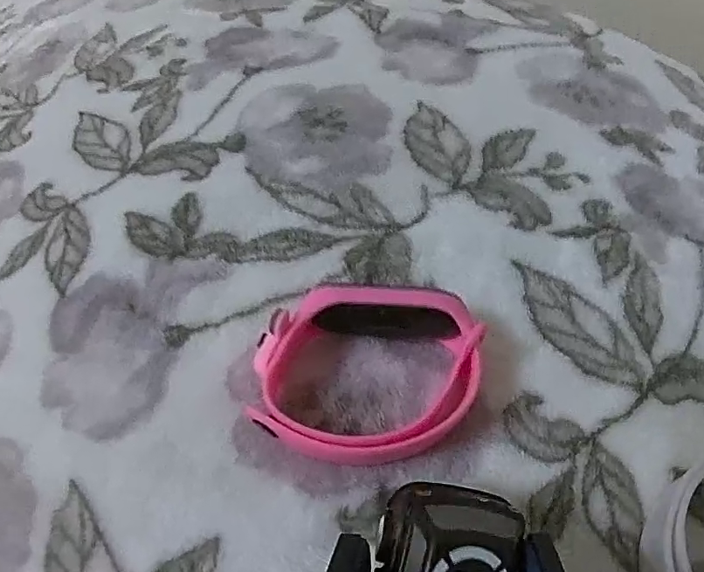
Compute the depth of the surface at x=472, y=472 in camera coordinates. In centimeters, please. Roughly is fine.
The surface at x=472, y=472 sits about 14 centimeters away.
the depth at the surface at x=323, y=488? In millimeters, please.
Somewhere near 137 millimeters.
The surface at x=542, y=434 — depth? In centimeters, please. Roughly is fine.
Its depth is about 14 centimeters.
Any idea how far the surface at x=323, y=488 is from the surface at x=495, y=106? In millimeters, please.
That's roughly 180 millimeters.
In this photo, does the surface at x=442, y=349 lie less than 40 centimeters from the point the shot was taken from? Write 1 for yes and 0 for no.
1
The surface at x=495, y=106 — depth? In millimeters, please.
The camera is 229 millimeters from the surface at x=495, y=106.
